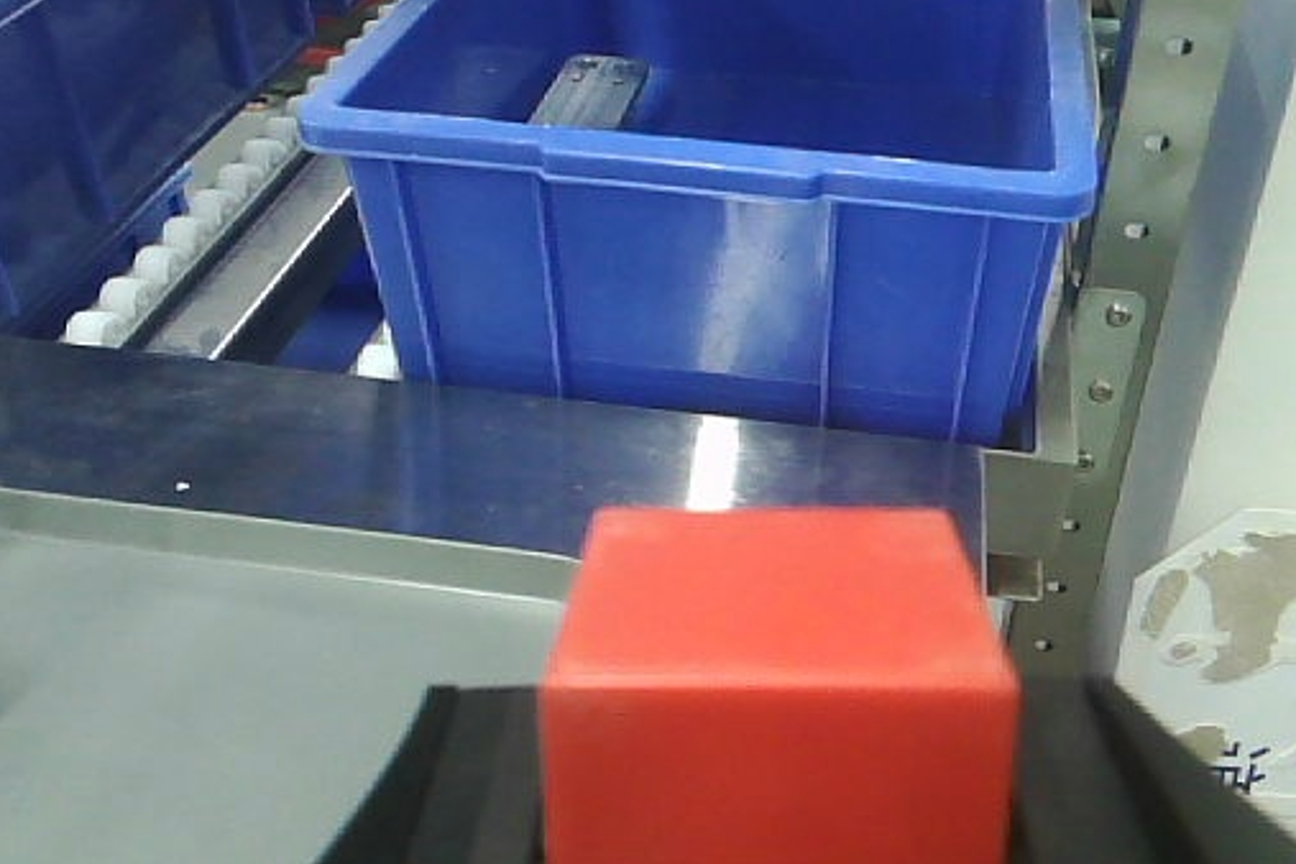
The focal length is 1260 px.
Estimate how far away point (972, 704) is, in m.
0.09
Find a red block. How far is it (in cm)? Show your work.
Pixel: (780, 691)
Edge pixels: (545, 787), (1008, 787)
Apparent span = 1008 - 545 = 463 px
Physical span: about 3.1 cm
Distance = focal length * physical span / apparent span = 1260 * 3.1 / 463 = 8.4 cm
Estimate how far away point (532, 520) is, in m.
0.55
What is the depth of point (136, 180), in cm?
78.4
